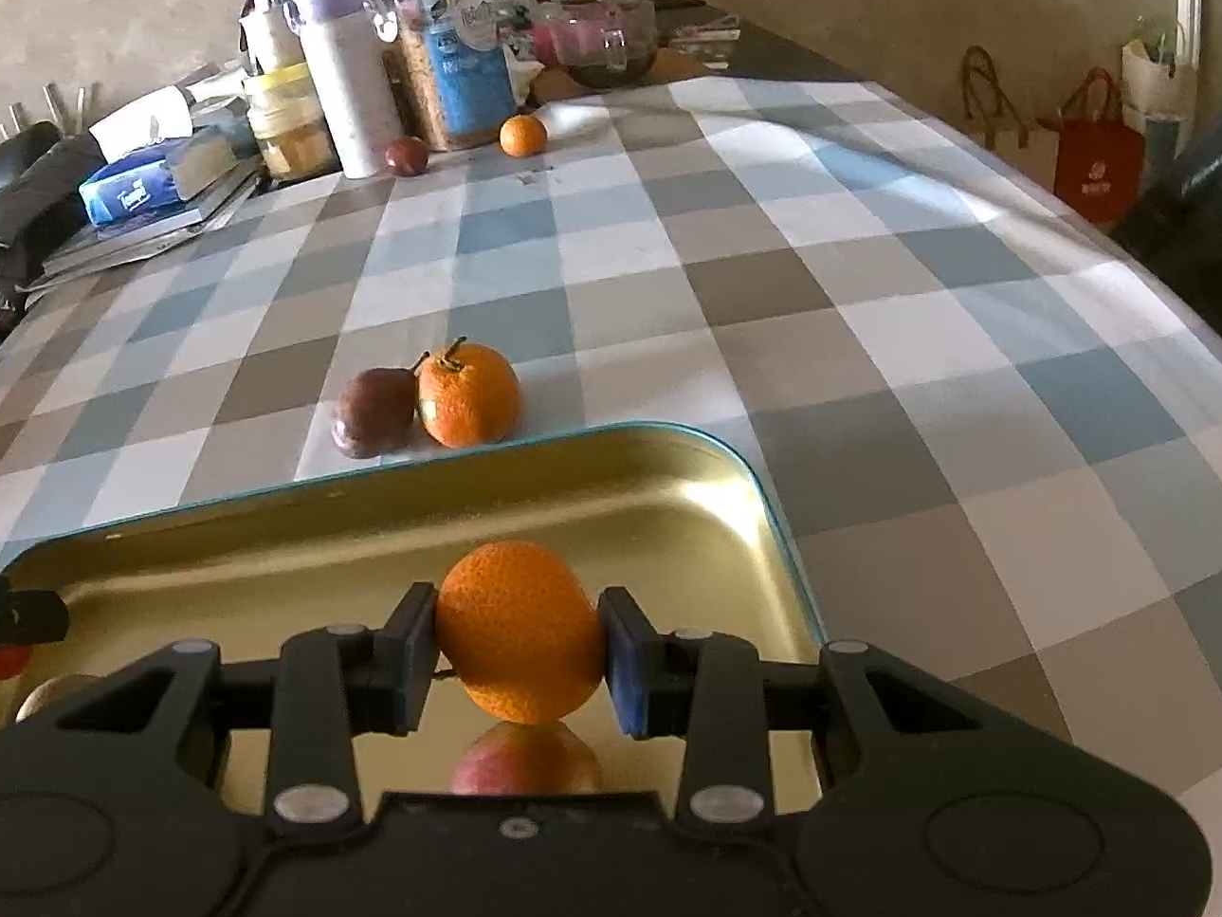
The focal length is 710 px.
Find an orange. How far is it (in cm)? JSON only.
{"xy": [518, 630], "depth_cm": 11.9}
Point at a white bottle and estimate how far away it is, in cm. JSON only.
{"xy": [328, 13], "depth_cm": 49.8}
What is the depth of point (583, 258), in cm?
38.6
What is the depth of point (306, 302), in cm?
42.2
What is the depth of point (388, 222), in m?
0.494
